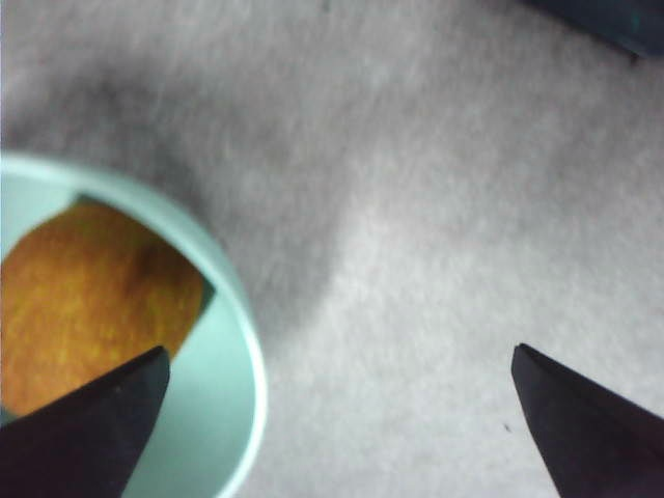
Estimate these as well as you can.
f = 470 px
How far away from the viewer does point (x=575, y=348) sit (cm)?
About 19.3 cm
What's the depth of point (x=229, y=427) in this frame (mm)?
About 147 mm
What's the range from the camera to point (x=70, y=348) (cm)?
About 12.4 cm
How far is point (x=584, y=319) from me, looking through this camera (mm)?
About 188 mm
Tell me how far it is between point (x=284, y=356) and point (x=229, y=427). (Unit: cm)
About 4.3 cm
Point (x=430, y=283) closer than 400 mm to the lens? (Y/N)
Y
